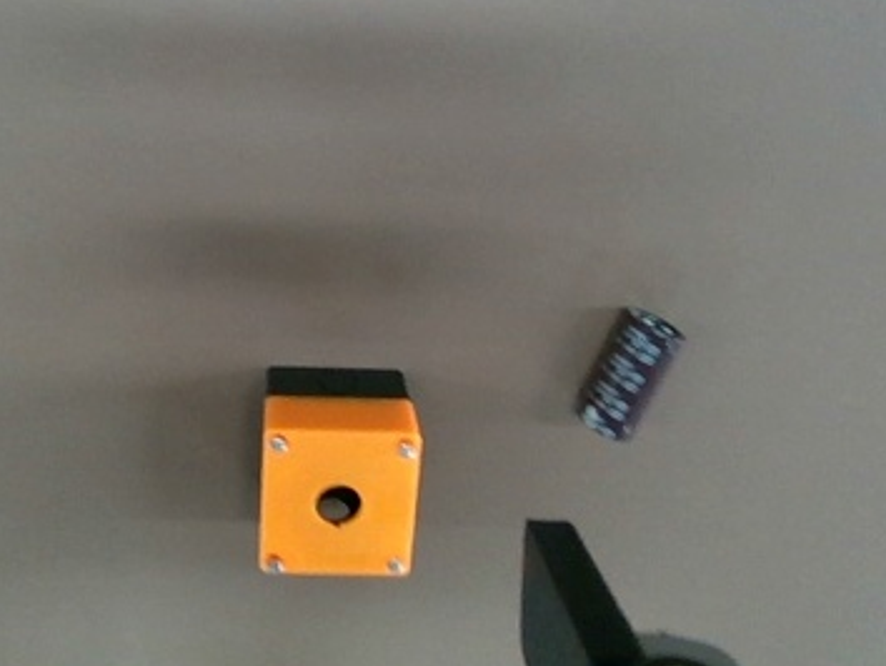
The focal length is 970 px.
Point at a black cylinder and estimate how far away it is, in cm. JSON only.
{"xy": [629, 371], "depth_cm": 47.9}
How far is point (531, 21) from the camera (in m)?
0.45
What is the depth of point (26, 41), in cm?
44.4
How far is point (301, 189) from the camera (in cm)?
46.9
